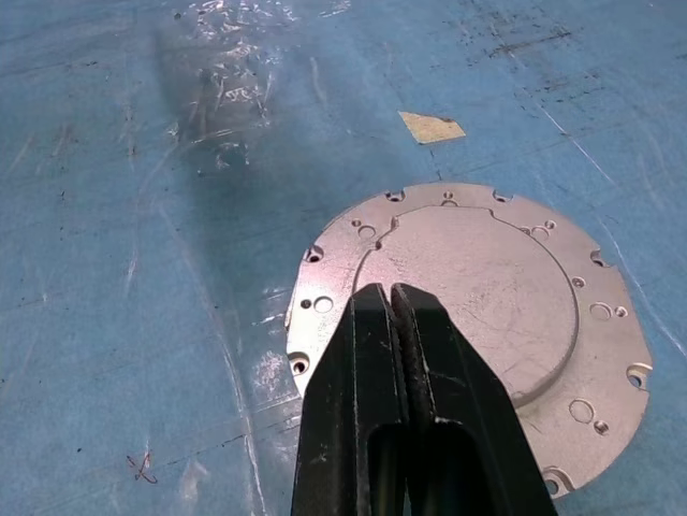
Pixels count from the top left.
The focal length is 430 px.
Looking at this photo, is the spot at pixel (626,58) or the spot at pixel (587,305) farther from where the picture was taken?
the spot at pixel (626,58)
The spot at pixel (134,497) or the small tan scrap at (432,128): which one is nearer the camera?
the spot at pixel (134,497)
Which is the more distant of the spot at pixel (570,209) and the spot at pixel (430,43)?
the spot at pixel (430,43)
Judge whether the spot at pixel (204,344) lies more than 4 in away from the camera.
yes
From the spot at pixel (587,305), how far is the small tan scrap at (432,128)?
about 5.2 in
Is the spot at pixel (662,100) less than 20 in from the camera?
yes
